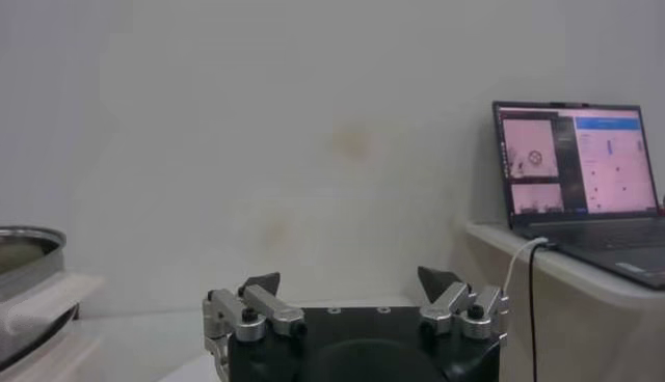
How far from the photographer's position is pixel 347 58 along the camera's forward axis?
661 mm

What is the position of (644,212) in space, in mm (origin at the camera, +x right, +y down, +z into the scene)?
(657, 31, 718)

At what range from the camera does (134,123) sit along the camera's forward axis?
1.967ft

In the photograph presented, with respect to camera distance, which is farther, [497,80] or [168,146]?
[497,80]

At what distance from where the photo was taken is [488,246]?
0.784 metres

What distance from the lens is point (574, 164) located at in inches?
27.77

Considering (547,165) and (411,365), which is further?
(547,165)

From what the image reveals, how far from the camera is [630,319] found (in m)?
0.877

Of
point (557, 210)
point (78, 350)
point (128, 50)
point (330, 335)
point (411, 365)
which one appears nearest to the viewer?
point (411, 365)

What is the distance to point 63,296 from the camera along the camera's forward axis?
30.1 cm

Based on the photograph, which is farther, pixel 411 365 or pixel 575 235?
pixel 575 235

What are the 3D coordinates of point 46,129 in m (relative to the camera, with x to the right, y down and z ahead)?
(-0.488, -0.115, 0.572)

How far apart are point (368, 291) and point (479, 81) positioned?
50.7cm

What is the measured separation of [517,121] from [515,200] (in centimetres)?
16.7

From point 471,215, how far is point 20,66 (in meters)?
0.881

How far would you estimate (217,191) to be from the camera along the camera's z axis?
64.6 centimetres

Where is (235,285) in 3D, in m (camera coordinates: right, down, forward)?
(-0.198, 0.175, 0.676)

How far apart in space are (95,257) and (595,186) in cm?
99.3

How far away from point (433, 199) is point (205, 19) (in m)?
0.564

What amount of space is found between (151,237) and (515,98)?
2.634ft

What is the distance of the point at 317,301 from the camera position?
2.338 feet

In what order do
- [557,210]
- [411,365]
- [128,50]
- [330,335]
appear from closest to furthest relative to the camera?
[411,365], [330,335], [128,50], [557,210]

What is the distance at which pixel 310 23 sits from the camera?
638 mm
